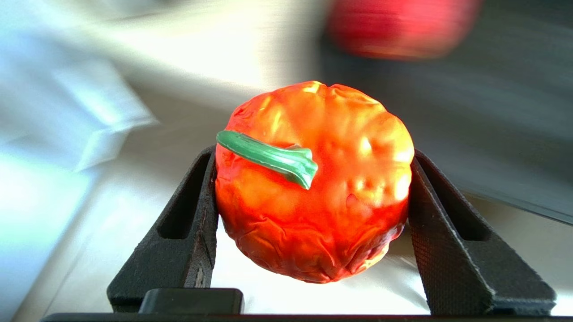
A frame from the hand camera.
Operator: In this picture, how far from the camera is the bumpy orange fruit near (316, 184)? Answer in inches.
Robot: About 3.3 inches.
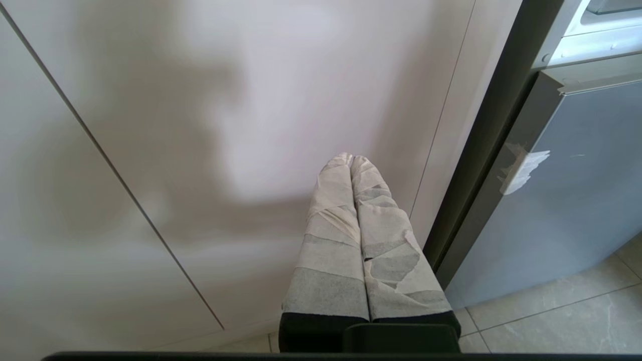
Operator: In this picture, how far from the camera is the pale cabinet door near (200, 126)? Answer in inches.
Robot: About 15.3 inches.
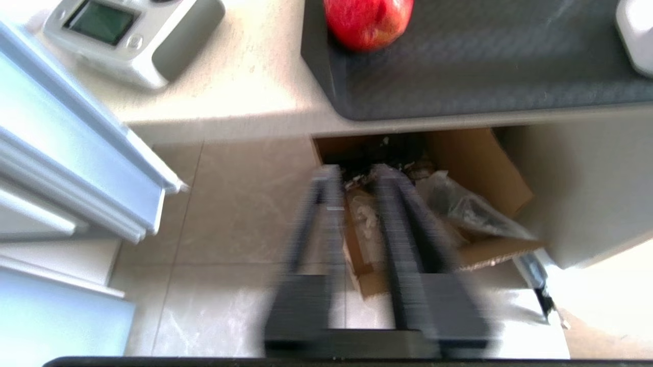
Operator: In this picture, how far from the camera is the spot at (193, 349)? Answer in inches.
Robot: About 40.6 inches.
